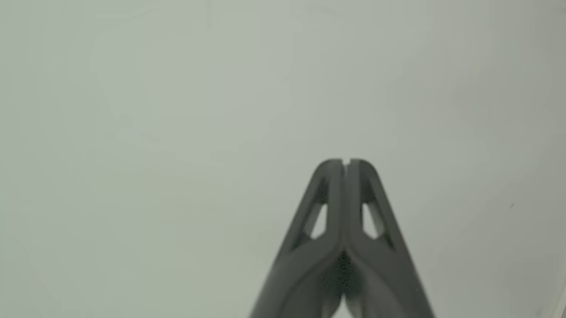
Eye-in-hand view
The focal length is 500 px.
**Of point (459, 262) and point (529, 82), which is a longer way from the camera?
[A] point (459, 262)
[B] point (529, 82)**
A

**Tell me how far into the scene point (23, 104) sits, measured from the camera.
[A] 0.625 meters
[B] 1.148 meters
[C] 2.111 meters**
A

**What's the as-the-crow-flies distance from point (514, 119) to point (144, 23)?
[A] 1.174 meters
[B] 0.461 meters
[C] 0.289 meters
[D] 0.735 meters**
B

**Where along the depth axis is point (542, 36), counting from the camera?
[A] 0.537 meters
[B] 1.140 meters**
A

